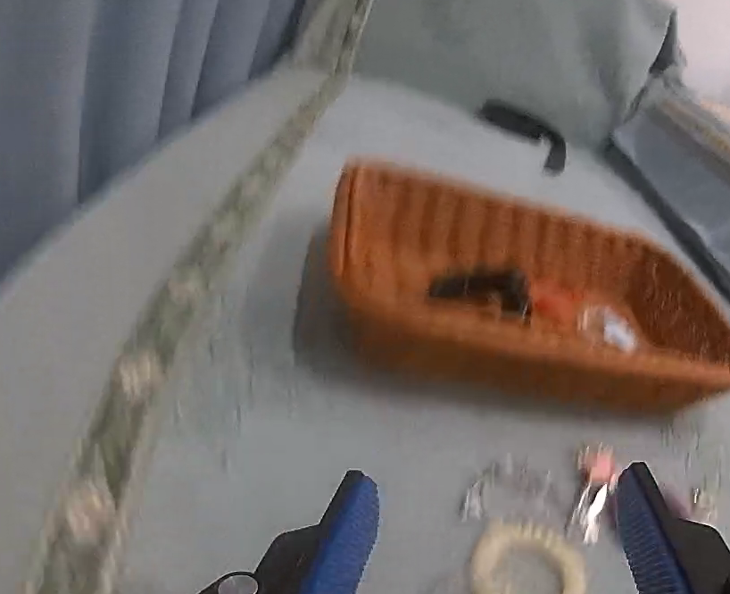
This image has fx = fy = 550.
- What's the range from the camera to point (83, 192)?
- The camera is 59.6 centimetres from point (83, 192).
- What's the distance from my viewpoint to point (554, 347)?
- Around 26.3 centimetres.
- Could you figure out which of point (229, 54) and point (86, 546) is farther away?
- Point (229, 54) is further away.
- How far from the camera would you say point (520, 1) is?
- The depth is 105.8 centimetres.
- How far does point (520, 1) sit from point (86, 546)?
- It's about 123.0 centimetres.
